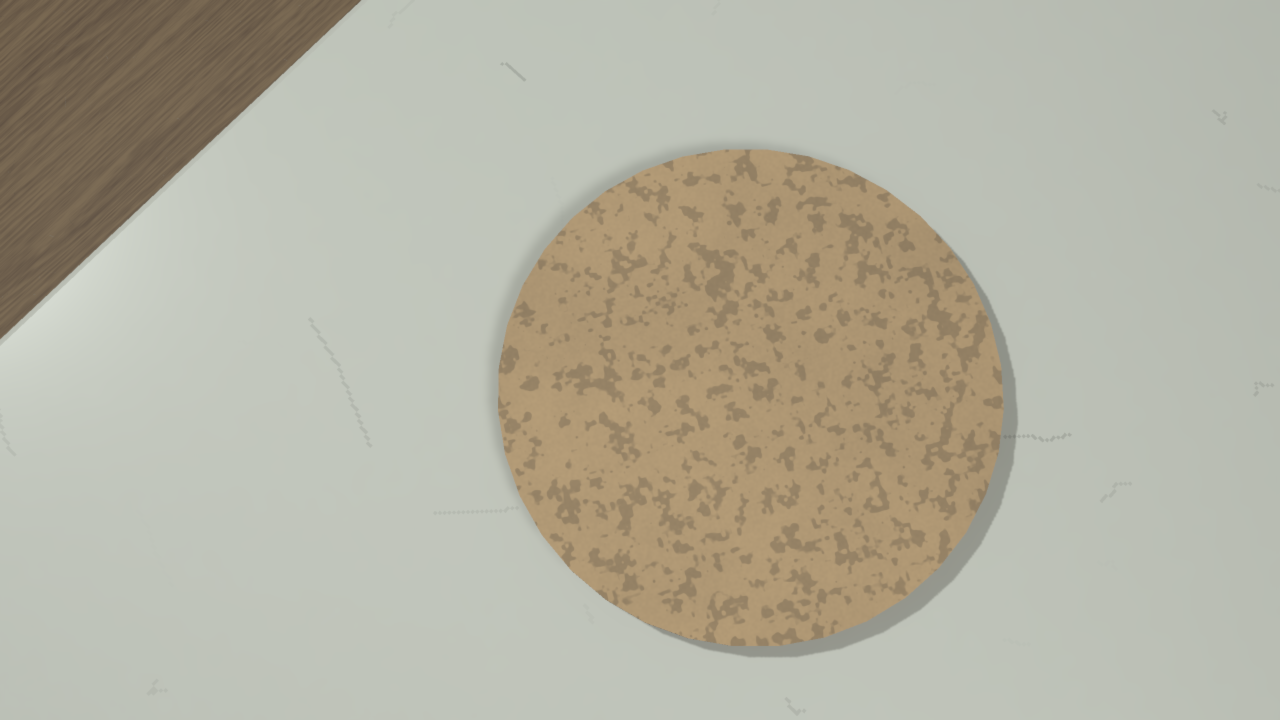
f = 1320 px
The depth of the coaster at pixel (750,397) is 24.5 centimeters.
The spot at (565,324) and the coaster at pixel (750,397) sit about 3.7 centimeters from each other.
The camera sees the spot at (103,658) at a depth of 23.9 centimeters.
The depth of the spot at (728,453) is 24.3 centimeters.
